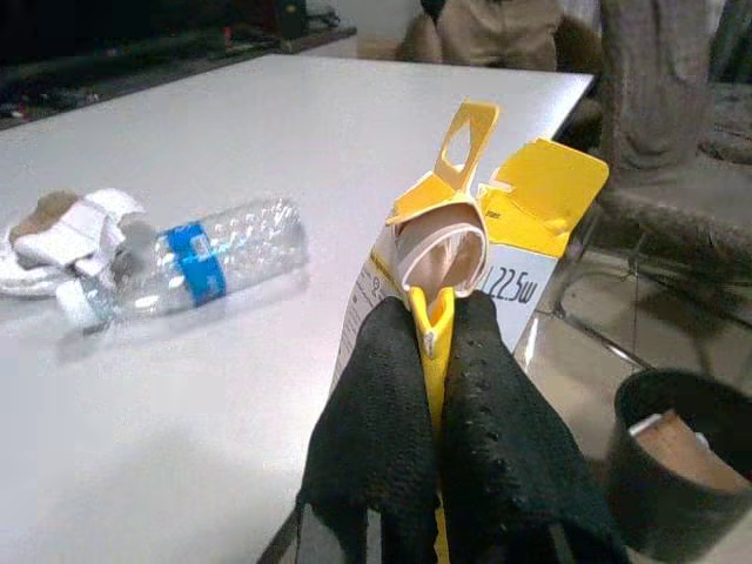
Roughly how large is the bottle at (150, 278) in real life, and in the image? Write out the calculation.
Actual size ≈ 15.8 cm
Edge pixels: (62, 308), (302, 228)
Size in pixels = √((302 − 62)² + (308 − 228)²) = 253 px
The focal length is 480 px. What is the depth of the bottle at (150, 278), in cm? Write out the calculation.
Distance = focal length × actual size ÷ size in pixels = 480 × 15.8 ÷ 253 = 30.0 cm
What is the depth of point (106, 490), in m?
0.215
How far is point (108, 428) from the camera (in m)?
0.244
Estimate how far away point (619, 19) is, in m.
0.975
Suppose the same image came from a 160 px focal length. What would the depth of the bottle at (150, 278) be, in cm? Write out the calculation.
Distance = focal length × actual size ÷ size in pixels = 160 × 15.8 ÷ 253 = 10.0 cm
